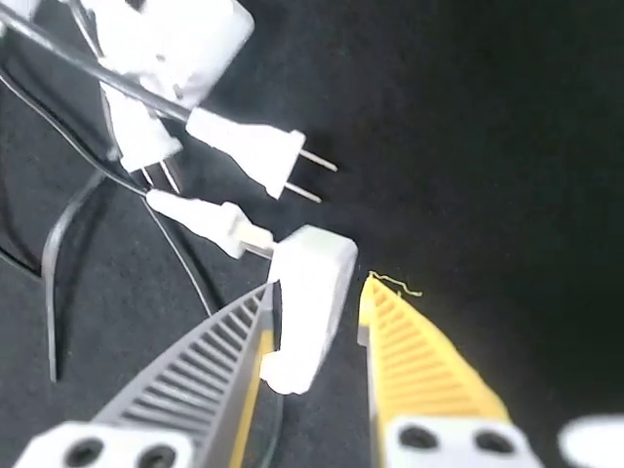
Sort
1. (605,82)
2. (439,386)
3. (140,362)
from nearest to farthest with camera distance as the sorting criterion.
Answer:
(439,386) → (605,82) → (140,362)

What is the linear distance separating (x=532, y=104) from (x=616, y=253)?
5.4cm

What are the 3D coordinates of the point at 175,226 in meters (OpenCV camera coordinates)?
(-0.051, -0.001, 0.181)

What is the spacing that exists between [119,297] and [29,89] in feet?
0.33

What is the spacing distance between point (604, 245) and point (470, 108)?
6.0 cm

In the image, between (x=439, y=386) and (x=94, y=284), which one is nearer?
(x=439, y=386)

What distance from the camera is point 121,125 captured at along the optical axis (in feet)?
0.54

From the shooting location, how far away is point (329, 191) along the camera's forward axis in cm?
16.3

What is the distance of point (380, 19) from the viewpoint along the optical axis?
0.15 meters

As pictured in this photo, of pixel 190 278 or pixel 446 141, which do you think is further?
pixel 190 278

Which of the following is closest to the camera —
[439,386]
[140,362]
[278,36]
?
[439,386]

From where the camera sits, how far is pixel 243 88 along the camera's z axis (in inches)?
6.70

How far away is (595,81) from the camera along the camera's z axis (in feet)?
0.45

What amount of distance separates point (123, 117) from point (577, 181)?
15.6 cm

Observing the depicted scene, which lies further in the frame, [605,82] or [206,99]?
[206,99]

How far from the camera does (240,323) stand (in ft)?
0.36

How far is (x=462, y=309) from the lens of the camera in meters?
0.15

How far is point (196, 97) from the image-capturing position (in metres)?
0.17

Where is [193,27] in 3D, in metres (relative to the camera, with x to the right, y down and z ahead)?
(-0.037, -0.068, 0.152)

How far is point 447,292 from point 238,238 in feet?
0.25

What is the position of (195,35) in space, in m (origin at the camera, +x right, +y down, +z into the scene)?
(-0.036, -0.066, 0.152)

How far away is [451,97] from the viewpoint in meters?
0.15

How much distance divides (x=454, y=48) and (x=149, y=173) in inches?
4.77
